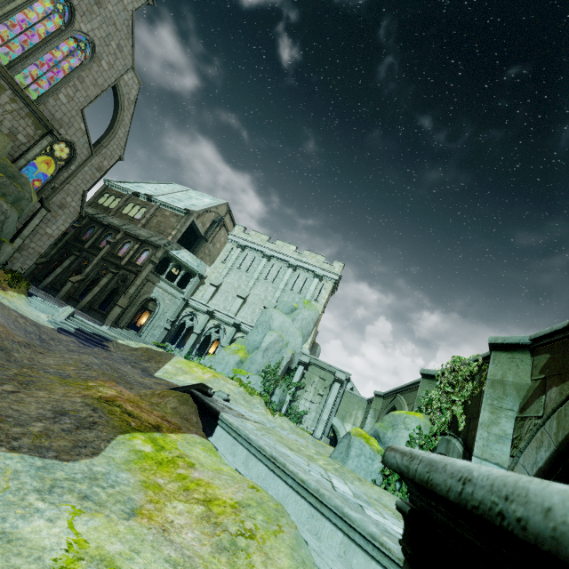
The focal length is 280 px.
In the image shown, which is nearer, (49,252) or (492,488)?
(492,488)

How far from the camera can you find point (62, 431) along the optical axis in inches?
216

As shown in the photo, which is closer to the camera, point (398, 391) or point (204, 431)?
point (204, 431)

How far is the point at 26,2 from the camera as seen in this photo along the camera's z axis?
17656 millimetres

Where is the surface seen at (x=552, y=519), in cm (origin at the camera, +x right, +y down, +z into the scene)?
(27, 24, 29)

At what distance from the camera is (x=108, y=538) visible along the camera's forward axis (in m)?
3.21

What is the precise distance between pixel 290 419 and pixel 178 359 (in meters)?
10.7

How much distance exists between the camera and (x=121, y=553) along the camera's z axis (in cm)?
307

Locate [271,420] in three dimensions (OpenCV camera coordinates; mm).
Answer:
(-844, 8934, 18625)

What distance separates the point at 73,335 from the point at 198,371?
7.88m

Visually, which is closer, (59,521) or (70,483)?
(59,521)

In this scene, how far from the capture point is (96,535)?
10.4ft

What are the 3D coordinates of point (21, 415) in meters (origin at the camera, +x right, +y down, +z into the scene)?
(-5.05, 2.52, 5.46)

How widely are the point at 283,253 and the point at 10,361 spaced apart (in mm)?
25287

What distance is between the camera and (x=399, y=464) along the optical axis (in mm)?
744

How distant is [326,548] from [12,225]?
2412 cm

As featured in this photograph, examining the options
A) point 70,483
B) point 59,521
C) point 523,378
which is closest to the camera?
point 59,521

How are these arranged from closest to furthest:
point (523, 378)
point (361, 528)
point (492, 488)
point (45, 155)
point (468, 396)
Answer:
1. point (492, 488)
2. point (361, 528)
3. point (523, 378)
4. point (468, 396)
5. point (45, 155)

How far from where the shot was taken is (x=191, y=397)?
35.1ft

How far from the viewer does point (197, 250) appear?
35.5m

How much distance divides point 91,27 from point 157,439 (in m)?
29.5

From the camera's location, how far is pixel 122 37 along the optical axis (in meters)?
23.5

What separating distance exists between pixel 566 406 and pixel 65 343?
62.9 feet
